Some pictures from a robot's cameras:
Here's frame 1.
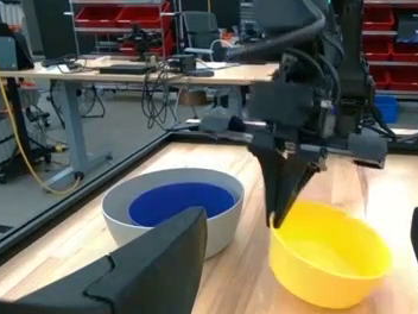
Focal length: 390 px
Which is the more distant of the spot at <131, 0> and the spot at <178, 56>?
spot at <131, 0>
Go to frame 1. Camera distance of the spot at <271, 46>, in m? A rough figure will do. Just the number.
0.3
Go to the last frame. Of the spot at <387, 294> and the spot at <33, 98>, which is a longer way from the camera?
spot at <33, 98>
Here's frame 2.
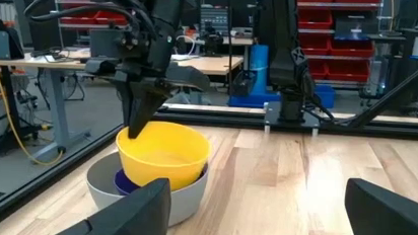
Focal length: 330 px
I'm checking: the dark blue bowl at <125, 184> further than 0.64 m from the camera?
Nope
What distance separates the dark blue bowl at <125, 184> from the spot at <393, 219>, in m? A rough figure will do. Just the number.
0.4
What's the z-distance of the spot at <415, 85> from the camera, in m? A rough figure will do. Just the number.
0.7
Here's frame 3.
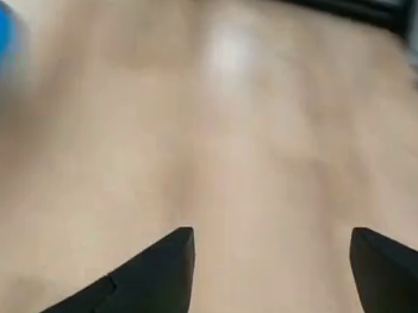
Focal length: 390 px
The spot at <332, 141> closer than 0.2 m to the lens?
Nope
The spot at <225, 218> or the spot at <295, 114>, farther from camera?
spot at <295, 114>
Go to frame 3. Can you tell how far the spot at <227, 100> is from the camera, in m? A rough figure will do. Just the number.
0.4
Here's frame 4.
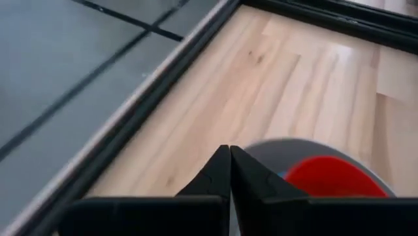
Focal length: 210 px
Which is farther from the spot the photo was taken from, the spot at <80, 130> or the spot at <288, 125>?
spot at <80, 130>
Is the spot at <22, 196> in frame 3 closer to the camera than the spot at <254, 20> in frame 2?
Yep
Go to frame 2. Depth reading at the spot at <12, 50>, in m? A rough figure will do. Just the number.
2.5
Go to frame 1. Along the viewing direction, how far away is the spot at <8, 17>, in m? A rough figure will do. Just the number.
2.8
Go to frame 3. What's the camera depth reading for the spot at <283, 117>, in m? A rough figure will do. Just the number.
0.4
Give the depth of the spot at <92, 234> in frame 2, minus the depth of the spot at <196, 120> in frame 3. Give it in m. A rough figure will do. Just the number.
-0.3
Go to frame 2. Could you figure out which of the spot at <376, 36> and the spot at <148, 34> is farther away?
spot at <376, 36>
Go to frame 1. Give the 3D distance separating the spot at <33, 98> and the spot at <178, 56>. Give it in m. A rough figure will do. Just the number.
1.4
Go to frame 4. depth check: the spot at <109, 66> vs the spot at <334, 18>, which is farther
spot at <109, 66>
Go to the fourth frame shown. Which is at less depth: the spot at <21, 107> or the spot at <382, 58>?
spot at <382, 58>
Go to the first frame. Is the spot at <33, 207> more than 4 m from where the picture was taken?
Nope
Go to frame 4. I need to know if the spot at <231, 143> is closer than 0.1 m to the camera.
Nope
